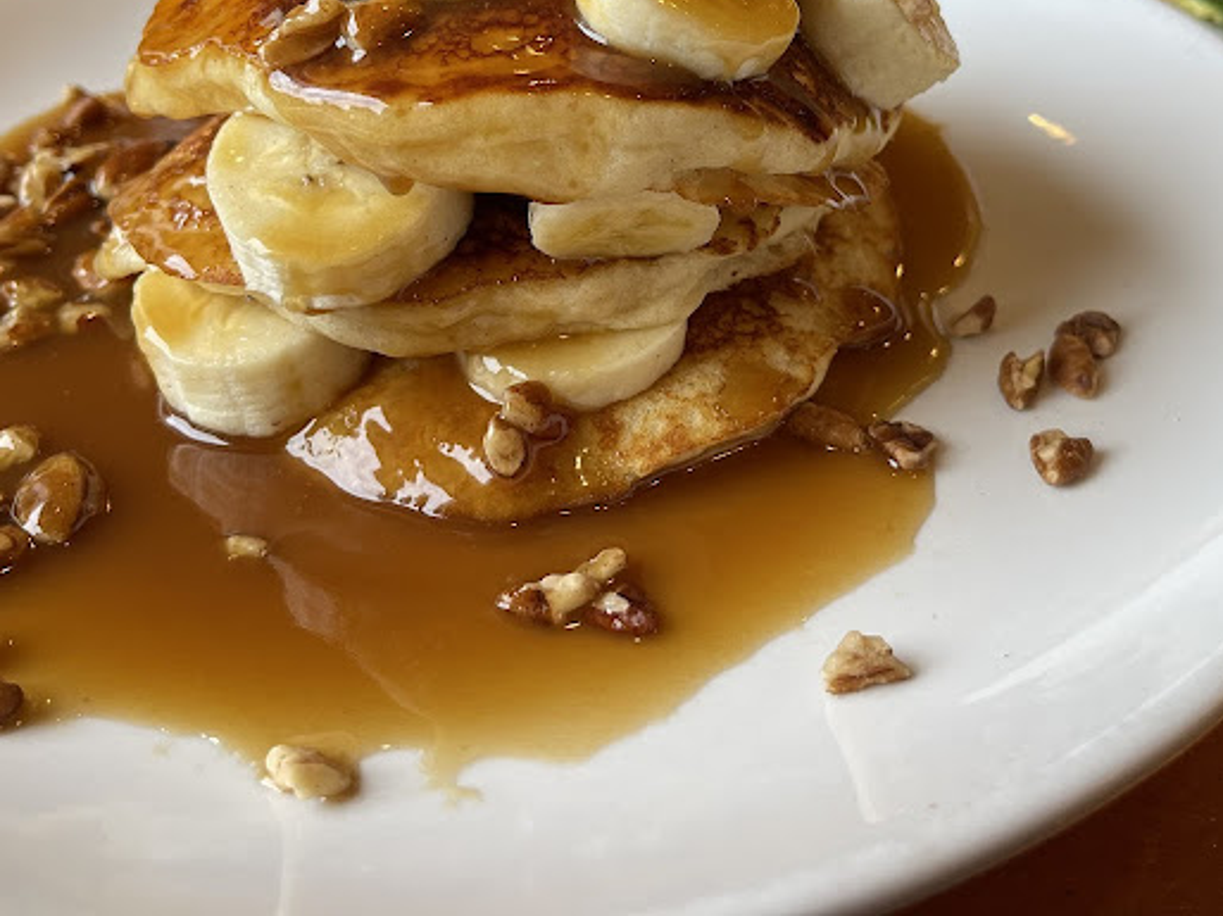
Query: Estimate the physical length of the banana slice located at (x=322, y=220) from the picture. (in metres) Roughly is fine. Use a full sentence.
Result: Taking its longest dimension, the banana slice located at (x=322, y=220) measures about 0.04 m.
